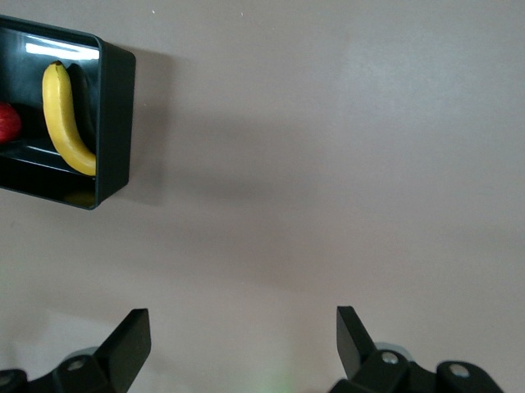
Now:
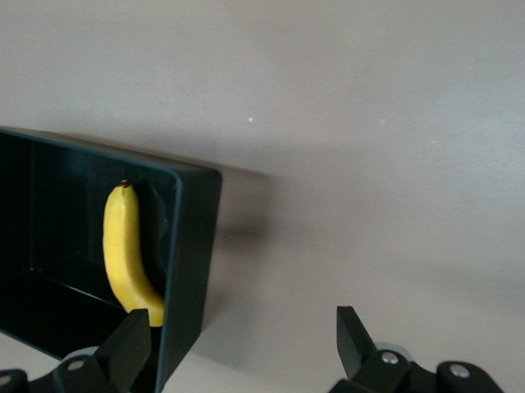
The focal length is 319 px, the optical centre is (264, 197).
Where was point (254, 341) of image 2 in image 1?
[167, 183]
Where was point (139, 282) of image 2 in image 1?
[75, 141]
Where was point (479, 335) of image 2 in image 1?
[304, 158]
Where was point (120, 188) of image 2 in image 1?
[54, 65]
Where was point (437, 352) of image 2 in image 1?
[282, 173]
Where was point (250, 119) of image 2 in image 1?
[153, 12]
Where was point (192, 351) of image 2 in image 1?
[121, 194]
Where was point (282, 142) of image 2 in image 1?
[178, 29]
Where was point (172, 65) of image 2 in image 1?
out of view
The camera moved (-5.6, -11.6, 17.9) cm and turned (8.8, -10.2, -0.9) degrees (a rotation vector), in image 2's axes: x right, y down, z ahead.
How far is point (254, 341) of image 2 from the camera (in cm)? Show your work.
In image 1: (167, 183)
Lens distortion: small
With the camera's turn undone = (167, 183) rotated by (-8.8, 10.2, 0.9) degrees = (226, 231)
Parallax in y = 231 - 341 = -110 px
Pixels from centre = 231 - 197 = 34 px
Depth = (focal length * move down - pixels from centre * move ahead) / parallax = (319 * (-11.6) - 34 * 17.9) / (-110) = (-3700.4 - 608.6) / (-110) = -4309 / (-110) = 39.2 cm
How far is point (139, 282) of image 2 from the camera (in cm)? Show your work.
In image 1: (75, 141)
Lens distortion: small
With the camera's turn undone = (75, 141) rotated by (-8.8, 10.2, 0.9) degrees = (148, 191)
Parallax in y = 191 - 282 = -91 px
Pixels from centre = 191 - 197 = -6 px
Depth = (focal length * move down - pixels from centre * move ahead) / parallax = (319 * (-11.6) - (-6) * 17.9) / (-91) = (-3700.4 - (-107.4)) / (-91) = -3593 / (-91) = 39.5 cm
